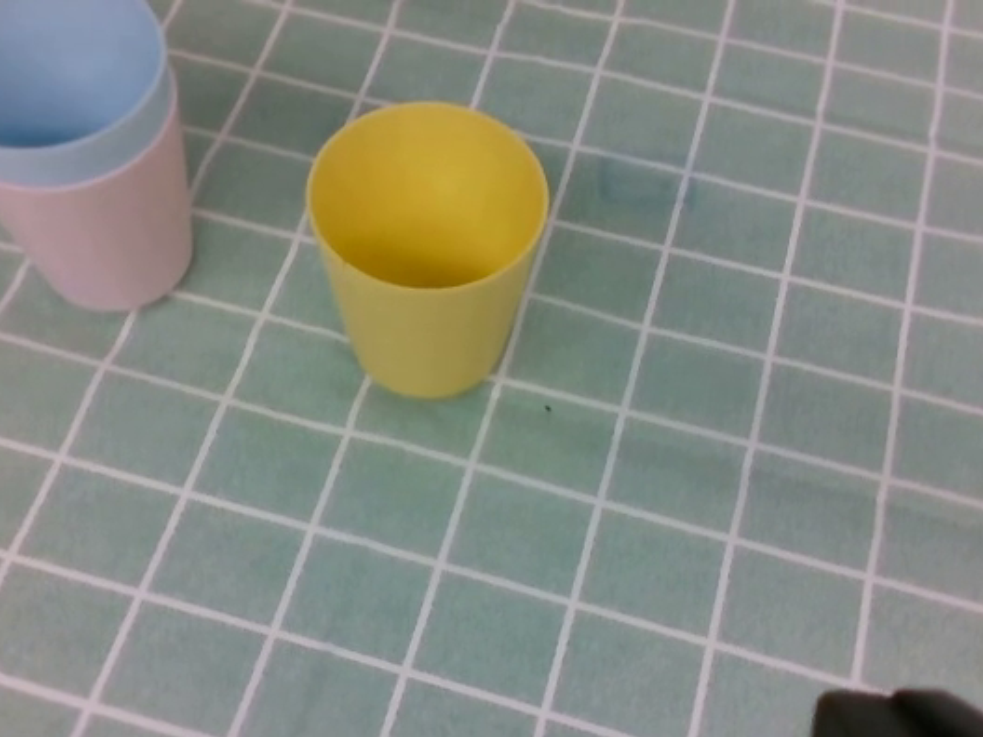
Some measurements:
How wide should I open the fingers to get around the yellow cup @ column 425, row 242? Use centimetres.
about 7.5 cm
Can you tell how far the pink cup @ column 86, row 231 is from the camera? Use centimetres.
about 38.9 cm
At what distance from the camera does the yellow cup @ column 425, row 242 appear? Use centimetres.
about 43.0 cm
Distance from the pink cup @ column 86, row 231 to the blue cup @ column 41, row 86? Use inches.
about 2.3 in
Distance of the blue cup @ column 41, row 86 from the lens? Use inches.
about 15.8 in
